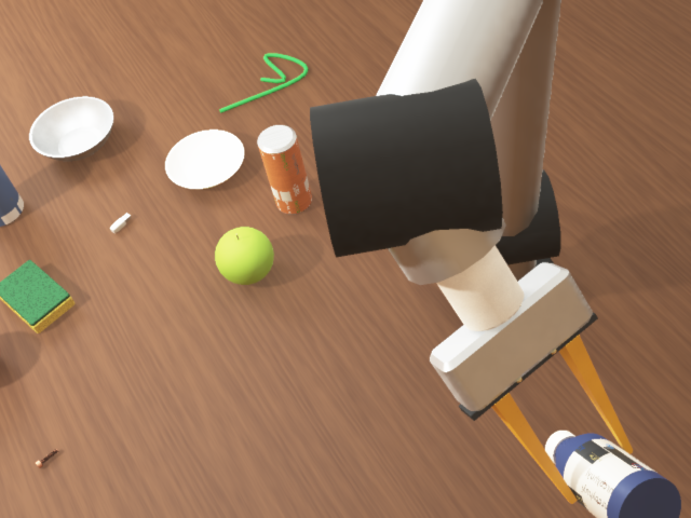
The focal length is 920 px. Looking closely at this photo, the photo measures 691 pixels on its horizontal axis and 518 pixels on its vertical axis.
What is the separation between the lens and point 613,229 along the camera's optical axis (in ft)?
4.06

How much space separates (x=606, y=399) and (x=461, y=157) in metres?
0.26

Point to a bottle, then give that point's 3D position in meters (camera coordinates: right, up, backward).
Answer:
(611, 478), at (0.201, -0.166, -0.693)

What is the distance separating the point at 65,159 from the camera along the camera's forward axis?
1427mm

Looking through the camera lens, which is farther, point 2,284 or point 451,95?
point 2,284

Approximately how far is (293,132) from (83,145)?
0.42m

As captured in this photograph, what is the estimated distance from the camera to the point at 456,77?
2.026 feet

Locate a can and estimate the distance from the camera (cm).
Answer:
[285, 168], 125.7 cm

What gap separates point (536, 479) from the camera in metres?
1.04

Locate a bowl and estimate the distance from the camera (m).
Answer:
(72, 128), 1.508 m

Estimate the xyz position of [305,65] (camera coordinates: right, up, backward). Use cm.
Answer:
(-6.6, 31.9, -152.3)

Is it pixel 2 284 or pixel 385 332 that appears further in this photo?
pixel 2 284

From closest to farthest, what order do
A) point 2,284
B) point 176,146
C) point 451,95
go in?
point 451,95 < point 2,284 < point 176,146

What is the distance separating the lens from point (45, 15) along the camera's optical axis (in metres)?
1.72

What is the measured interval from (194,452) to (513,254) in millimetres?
450

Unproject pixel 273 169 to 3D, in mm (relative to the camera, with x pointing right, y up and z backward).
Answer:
(-97, 121, -1260)

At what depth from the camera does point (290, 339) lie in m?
1.21

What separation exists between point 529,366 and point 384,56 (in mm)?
940

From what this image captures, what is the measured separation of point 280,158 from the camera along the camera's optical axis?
124.0cm

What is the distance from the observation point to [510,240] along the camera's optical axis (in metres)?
1.04
